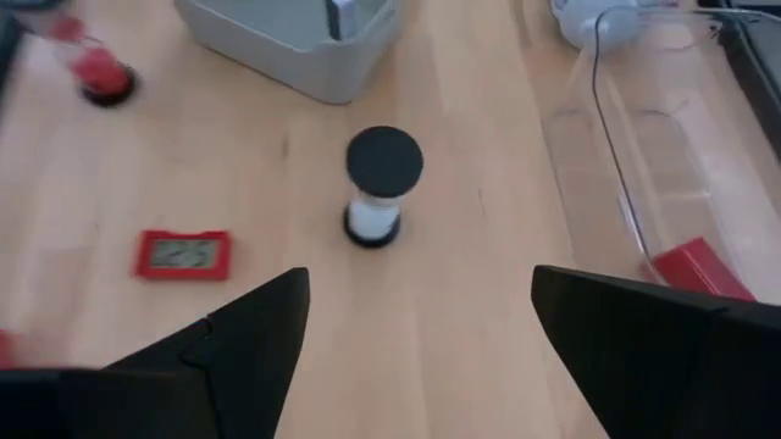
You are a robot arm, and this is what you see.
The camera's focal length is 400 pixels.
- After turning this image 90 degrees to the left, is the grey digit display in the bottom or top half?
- Bottom.
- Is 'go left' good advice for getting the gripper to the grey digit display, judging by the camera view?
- Yes.
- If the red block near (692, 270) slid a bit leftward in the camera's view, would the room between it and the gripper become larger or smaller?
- Smaller.
